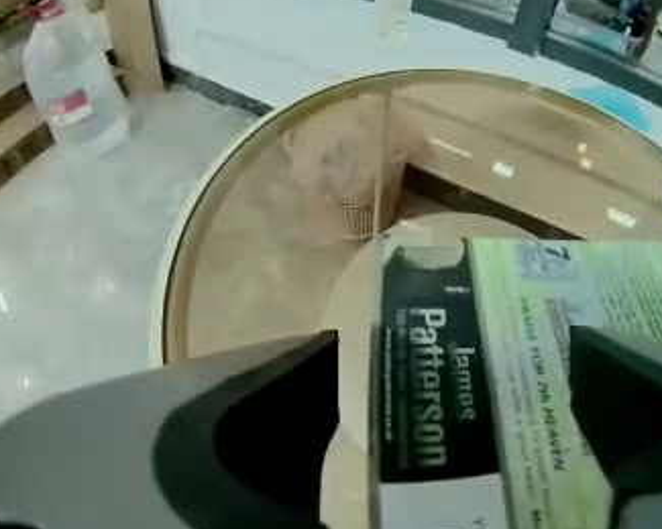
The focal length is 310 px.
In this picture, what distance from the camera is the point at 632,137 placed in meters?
0.27

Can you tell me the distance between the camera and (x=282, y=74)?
0.76 meters

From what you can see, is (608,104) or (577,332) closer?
(577,332)

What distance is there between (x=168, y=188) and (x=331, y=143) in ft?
2.51

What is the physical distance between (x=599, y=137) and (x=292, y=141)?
0.44m

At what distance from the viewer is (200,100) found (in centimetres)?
112.3

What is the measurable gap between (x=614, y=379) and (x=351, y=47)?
72.3 cm

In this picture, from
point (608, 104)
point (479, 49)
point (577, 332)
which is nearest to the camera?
point (577, 332)

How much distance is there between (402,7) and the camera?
471 mm

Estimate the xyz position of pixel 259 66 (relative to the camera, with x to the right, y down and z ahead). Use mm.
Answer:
(-241, -542, 800)

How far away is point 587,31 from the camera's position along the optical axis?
581 millimetres

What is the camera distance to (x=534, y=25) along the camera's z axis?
0.43 m

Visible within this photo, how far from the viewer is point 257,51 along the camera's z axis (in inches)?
29.37

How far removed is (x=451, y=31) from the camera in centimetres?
57.3

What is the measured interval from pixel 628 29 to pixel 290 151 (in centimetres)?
141.8

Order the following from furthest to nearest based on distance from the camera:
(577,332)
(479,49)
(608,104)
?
(479,49)
(608,104)
(577,332)

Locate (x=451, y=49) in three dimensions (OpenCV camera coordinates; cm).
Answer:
(23.4, -47.0, 52.6)

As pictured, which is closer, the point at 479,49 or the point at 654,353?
the point at 654,353

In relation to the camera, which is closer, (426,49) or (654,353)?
(654,353)

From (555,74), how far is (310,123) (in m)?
0.57

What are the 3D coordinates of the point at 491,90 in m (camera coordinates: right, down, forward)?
(0.222, -0.253, 0.353)

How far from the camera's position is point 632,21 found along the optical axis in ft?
1.75

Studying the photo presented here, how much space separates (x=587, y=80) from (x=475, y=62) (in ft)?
0.95
